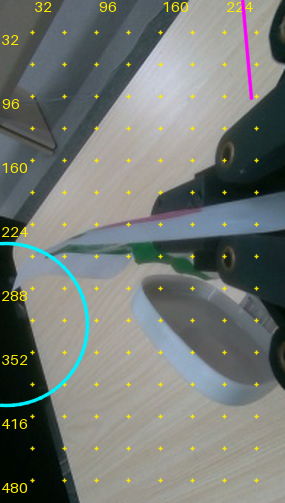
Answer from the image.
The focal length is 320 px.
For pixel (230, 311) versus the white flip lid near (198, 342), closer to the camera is the white flip lid near (198, 342).
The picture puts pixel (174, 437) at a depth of 12.2 inches.
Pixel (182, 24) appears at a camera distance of 15.6 inches.
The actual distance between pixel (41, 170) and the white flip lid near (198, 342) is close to 74.0 inches.
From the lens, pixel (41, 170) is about 72.4 inches away.
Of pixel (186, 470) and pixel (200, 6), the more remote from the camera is pixel (200, 6).
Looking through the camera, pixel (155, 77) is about 16.2 inches away.
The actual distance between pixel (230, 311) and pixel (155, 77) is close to 13.7 inches.
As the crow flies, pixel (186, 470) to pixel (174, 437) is 1.1 inches.
